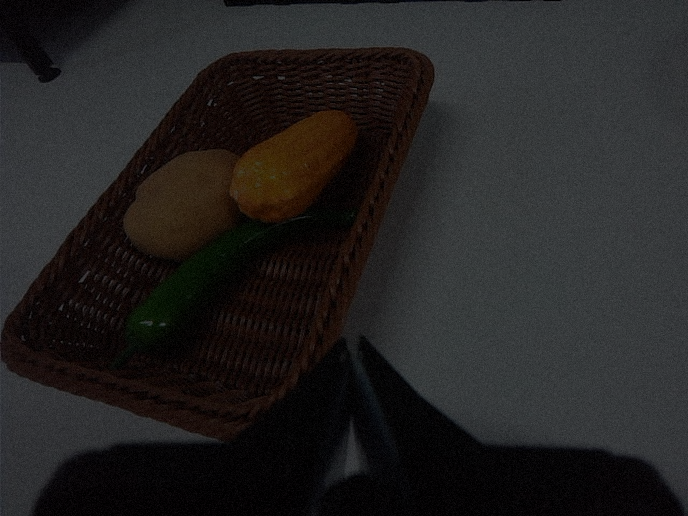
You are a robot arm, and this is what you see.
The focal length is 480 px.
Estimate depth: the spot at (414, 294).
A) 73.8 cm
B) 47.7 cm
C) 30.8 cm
C)

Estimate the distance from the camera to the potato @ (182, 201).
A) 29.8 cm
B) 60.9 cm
A)

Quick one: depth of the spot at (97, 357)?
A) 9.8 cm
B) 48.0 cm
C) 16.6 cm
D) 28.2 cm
D)

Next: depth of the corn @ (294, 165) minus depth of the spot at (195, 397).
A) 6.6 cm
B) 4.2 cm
A)

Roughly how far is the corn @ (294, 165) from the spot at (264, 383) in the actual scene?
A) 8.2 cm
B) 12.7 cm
B)

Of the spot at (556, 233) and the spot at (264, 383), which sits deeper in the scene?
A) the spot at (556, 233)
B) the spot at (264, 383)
A)

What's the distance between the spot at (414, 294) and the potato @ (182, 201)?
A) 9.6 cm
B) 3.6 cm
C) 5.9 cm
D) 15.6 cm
D)

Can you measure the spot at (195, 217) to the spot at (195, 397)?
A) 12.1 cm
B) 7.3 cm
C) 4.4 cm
A)

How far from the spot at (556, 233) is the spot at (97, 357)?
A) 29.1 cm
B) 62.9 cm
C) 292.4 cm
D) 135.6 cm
A)

